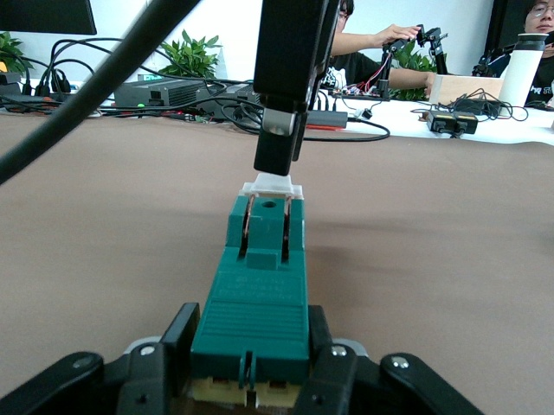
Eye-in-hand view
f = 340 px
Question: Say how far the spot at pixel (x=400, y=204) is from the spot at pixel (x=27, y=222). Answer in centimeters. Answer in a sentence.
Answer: distance from the spot at pixel (x=400, y=204) to the spot at pixel (x=27, y=222) is roughly 32.0cm

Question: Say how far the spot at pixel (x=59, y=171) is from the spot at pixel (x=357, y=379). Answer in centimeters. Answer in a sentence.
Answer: distance from the spot at pixel (x=59, y=171) to the spot at pixel (x=357, y=379) is roughly 38.4cm

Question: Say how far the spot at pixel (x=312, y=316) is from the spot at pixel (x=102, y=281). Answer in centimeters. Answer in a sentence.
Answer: distance from the spot at pixel (x=312, y=316) to the spot at pixel (x=102, y=281) is roughly 13.2cm

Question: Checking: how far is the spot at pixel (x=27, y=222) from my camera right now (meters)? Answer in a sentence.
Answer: The spot at pixel (x=27, y=222) has a depth from the camera of 0.259m.

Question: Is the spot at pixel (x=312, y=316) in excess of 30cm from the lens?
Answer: No

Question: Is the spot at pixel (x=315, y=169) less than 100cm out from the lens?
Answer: Yes

